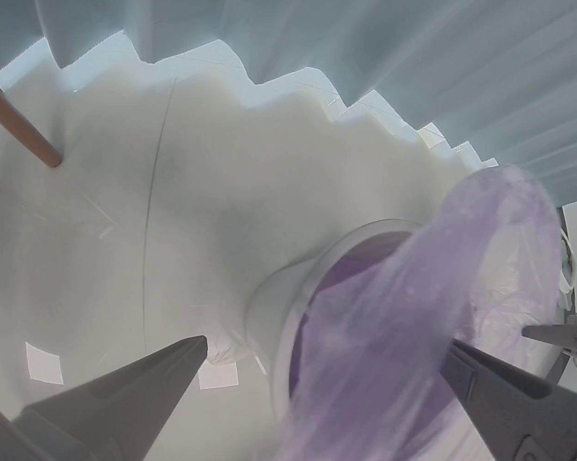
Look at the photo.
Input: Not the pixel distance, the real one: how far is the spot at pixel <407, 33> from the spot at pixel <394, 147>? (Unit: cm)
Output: 32.3 cm.
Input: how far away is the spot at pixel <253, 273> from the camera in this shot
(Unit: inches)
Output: 14.6 in.
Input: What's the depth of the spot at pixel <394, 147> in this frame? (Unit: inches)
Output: 22.2 in.
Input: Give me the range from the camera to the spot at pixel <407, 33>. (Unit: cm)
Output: 27.0 cm.
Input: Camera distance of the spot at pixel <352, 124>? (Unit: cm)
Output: 52.4 cm.
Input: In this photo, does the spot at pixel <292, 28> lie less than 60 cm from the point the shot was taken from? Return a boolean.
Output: True
